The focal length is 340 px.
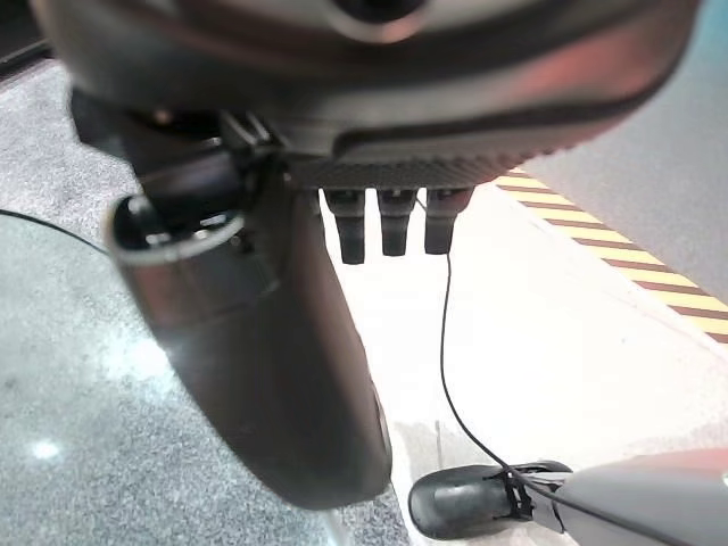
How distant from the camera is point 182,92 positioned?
0.136 ft

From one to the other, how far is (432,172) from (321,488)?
0.072 m

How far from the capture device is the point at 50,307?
0.580 metres

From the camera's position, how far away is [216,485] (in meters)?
0.420

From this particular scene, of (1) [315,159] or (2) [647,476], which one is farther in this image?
(2) [647,476]

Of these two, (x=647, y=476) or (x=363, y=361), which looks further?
(x=647, y=476)

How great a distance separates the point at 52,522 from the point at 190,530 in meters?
0.184

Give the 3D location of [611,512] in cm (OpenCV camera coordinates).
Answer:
(15.0, 13.8, 20.5)

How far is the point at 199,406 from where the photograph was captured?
0.180ft

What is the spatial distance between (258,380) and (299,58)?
4.6 centimetres

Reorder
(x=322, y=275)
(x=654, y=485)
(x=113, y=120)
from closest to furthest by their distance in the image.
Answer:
(x=113, y=120), (x=322, y=275), (x=654, y=485)

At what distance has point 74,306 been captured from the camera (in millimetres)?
578

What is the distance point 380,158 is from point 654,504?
0.240 metres

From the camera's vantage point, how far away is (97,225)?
0.576 metres

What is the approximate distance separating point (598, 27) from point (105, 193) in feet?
2.488

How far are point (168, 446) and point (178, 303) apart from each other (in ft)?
1.651

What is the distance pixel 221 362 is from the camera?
0.167 feet

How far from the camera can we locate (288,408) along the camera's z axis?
0.061m

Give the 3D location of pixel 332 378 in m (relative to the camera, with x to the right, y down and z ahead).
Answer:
(-0.006, 0.018, 0.065)

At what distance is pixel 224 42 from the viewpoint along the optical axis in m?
0.038

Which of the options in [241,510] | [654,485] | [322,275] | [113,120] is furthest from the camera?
[241,510]

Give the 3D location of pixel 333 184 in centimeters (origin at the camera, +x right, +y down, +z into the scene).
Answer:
(-0.5, -1.8, 6.4)
